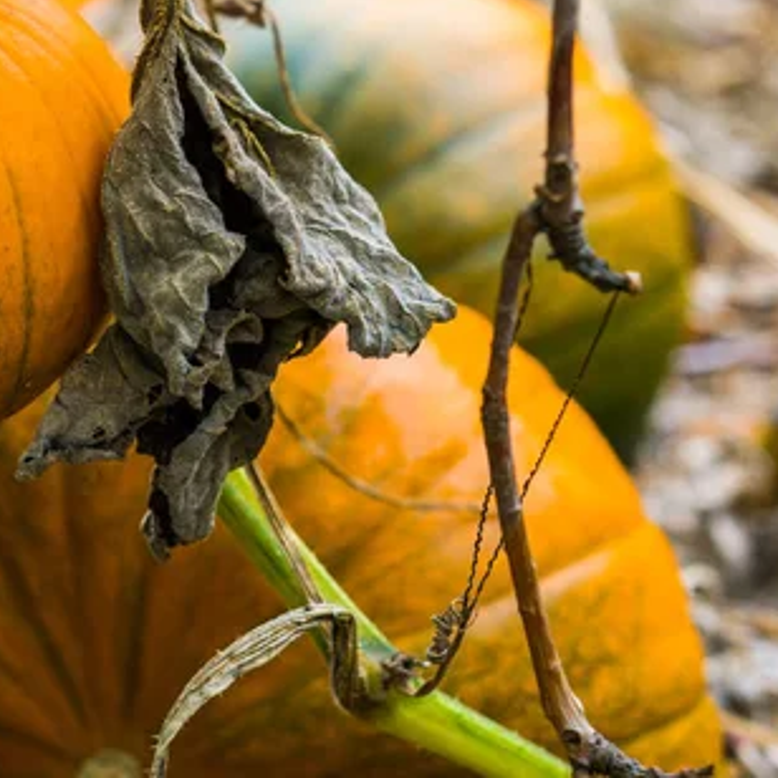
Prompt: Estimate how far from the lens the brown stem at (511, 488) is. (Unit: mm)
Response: 699 millimetres

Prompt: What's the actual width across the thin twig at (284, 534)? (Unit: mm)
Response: 4 millimetres

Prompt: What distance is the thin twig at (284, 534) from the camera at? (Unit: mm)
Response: 694 millimetres

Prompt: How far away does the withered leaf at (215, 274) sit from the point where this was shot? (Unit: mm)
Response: 617 millimetres

